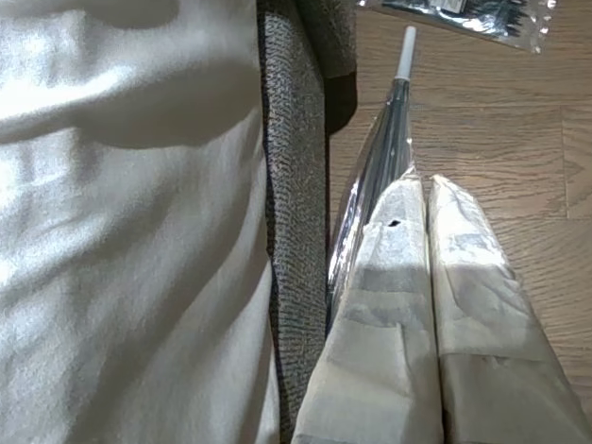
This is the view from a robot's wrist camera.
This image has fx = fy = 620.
(1) Which sits in front relative to the camera, the spot at (216, 165) or the spot at (94, 93)?
Solution: spot at (94, 93)
(2) Work out which of the spot at (203, 224) and the sofa at (298, 115) is closer to the camera.
Solution: spot at (203, 224)
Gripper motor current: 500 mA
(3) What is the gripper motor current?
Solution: The gripper motor current is 500 mA.
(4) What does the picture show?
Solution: Two gripper fingers wrapped in pale tape reach toward a folded clear umbrella with a white tip on a wooden floor, beside grey woven upholstery and a pale, shiny cloth.
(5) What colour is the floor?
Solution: Brown
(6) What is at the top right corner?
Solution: It is a clear plastic packet with dark items inside.
